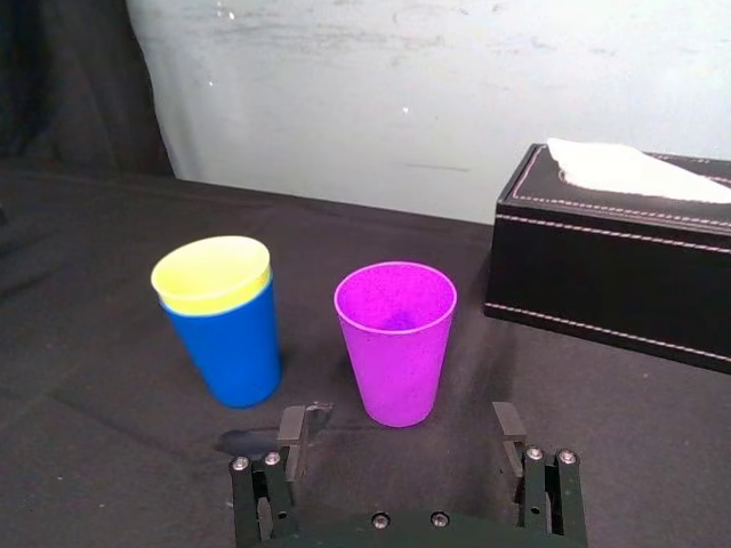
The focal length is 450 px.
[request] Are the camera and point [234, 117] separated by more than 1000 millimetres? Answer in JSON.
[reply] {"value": false}
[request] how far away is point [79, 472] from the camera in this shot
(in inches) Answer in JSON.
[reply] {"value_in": 9.8}
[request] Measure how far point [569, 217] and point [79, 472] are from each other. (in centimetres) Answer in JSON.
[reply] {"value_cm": 32.2}
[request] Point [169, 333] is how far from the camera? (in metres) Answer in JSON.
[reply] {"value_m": 0.347}
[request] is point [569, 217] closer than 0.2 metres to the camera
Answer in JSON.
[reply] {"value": false}
